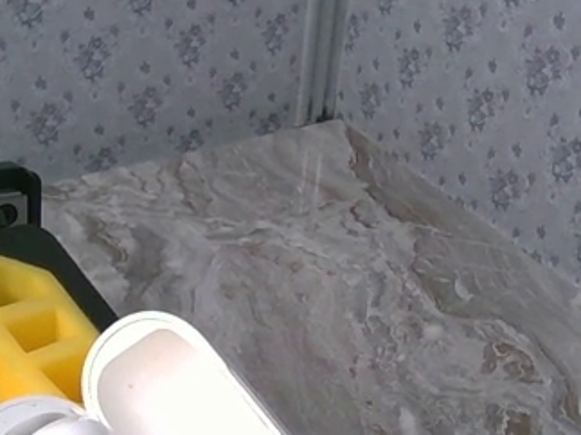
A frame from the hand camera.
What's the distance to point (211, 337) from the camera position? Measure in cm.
It's 56.5 cm away.
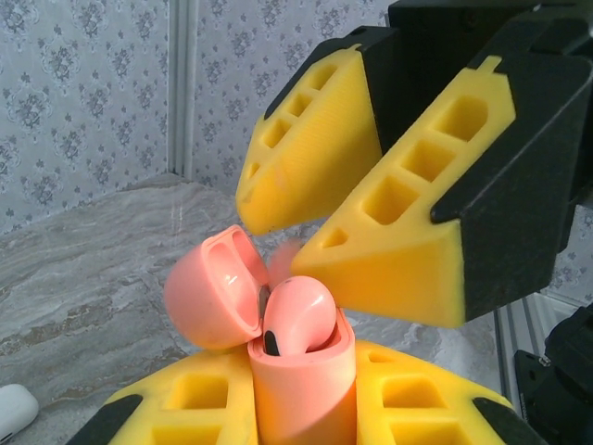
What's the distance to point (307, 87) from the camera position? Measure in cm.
It's 11.8 cm away.
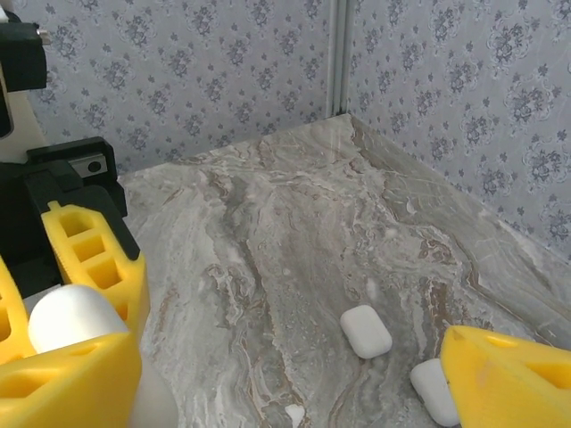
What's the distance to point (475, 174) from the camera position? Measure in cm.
It's 57.7 cm away.
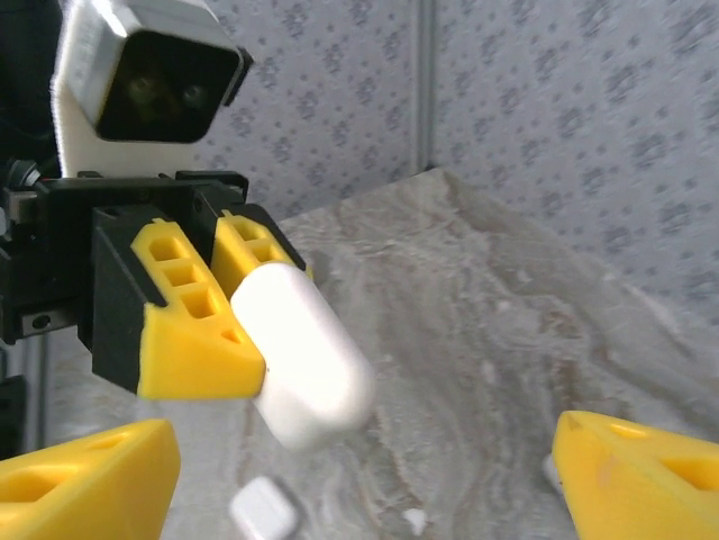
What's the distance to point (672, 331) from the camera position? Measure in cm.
It's 51.5 cm away.
